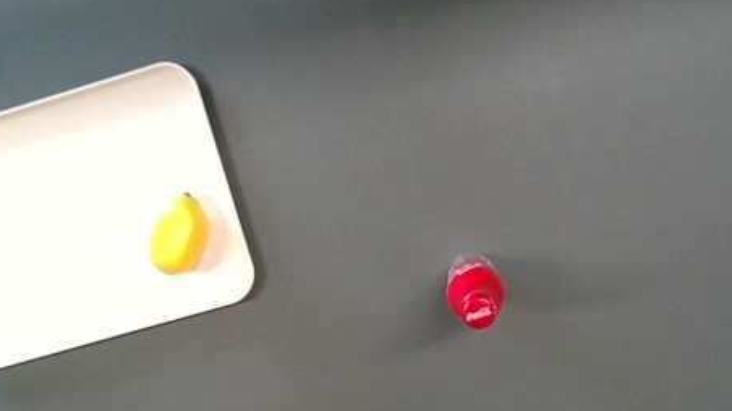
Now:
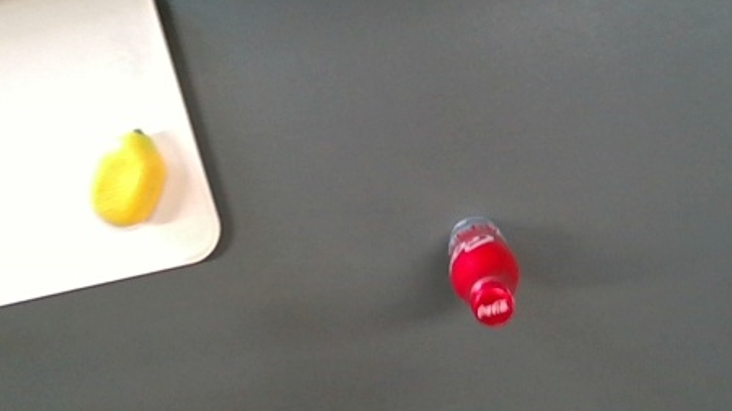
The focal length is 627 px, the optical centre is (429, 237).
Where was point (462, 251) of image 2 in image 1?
[455, 275]
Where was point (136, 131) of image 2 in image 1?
[186, 194]
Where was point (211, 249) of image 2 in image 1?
[247, 291]
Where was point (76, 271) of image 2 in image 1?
[134, 315]
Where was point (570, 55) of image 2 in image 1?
[540, 113]
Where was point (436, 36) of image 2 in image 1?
[428, 104]
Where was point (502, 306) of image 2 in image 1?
[486, 312]
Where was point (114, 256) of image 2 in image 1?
[165, 301]
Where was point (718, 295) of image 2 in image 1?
[687, 310]
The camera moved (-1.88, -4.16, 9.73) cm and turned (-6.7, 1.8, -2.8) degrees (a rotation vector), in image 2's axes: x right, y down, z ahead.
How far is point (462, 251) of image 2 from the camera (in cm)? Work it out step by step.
Same point in image 1: (455, 275)
Lens distortion: small
With the camera's turn undone = (455, 275) rotated by (6.7, -1.8, 2.8) degrees = (435, 202)
Disparity in y = 202 - 251 = -49 px
Pixels from centre = 202 - 237 = -35 px
Depth = (focal length × move down - pixels from centre × move ahead) / disparity = (627 × (-4.16) - (-35) × 9.73) / (-49) = (-2608.32 - (-340.55)) / (-49) = -2267.77 / (-49) = 46.3 cm
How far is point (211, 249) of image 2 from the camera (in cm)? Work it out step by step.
Same point in image 1: (247, 291)
Lens distortion: small
With the camera's turn undone = (247, 291) rotated by (6.7, -1.8, 2.8) degrees = (225, 208)
Disparity in y = 208 - 249 = -41 px
Pixels from centre = 208 - 237 = -29 px
Depth = (focal length × move down - pixels from centre × move ahead) / disparity = (627 × (-4.16) - (-29) × 9.73) / (-41) = (-2608.32 - (-282.17)) / (-41) = -2326.15 / (-41) = 56.7 cm
